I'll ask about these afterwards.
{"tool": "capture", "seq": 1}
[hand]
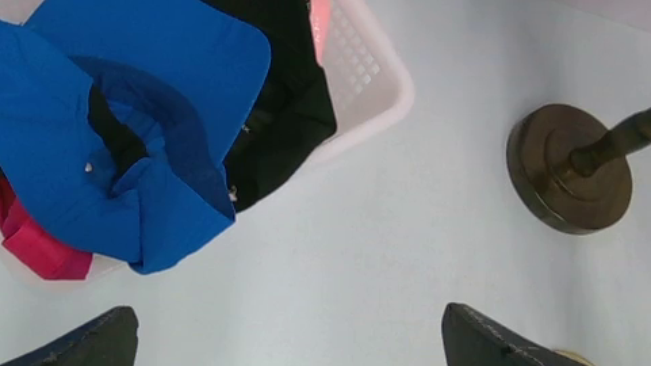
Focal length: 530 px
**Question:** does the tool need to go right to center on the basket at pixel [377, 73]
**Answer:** Yes.

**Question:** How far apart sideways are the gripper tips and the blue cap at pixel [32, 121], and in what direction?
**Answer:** 14.7cm left.

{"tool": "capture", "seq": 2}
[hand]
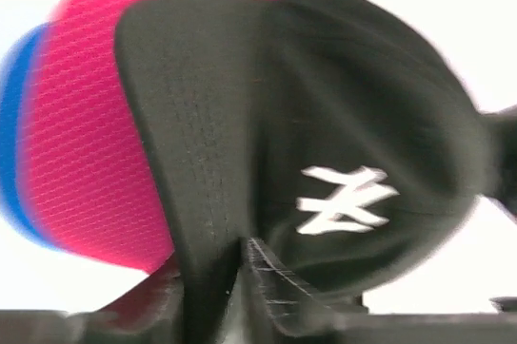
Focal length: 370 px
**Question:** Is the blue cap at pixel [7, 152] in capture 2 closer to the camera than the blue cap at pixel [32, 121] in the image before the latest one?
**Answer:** Yes.

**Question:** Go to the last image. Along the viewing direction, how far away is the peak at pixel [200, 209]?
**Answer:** 12.5cm.

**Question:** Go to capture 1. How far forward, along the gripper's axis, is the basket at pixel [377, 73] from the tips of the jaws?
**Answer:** 33.5cm.

